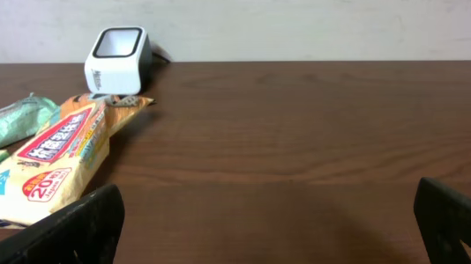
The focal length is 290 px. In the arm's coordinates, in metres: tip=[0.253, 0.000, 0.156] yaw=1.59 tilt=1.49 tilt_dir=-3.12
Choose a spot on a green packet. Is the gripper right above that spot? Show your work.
Green packet: pixel (12, 123)
Where the gripper would land: below the image
Gap right in the image ≈ -0.330 m
Gap up in the image ≈ 0.242 m
Image right, in the arm's axes = (cos(yaw), sin(yaw)) = (cos(1.59), sin(1.59)) = (-0.019, 1.000)
Image up, in the arm's axes = (-sin(yaw), cos(yaw)) = (-1.000, -0.019)
Move = gap right × image right + gap up × image up = -0.330 × (-0.019, 1.000) + 0.242 × (-1.000, -0.019) = (-0.236, -0.335) m
Target = tip + move = (0.253, 0.000) + (-0.236, -0.335) = (0.017, -0.335) m
Distance to move = √((-0.236)² + (-0.335)²) = 0.410 m
Lined up (within 0.02 m)? 0.410 ≥ 0.02, so no
